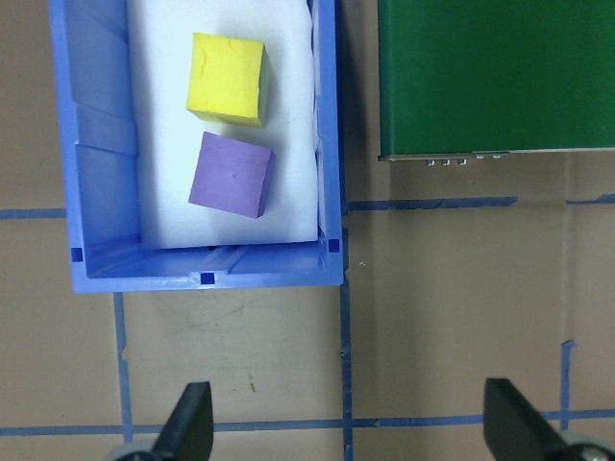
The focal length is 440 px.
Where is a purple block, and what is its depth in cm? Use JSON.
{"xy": [231, 175], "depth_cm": 37.0}
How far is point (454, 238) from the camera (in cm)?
46.7
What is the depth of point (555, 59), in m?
0.39
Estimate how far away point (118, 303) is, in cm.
47.3
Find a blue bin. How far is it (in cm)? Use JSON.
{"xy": [97, 191], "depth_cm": 35.2}
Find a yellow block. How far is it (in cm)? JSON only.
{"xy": [227, 79], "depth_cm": 36.3}
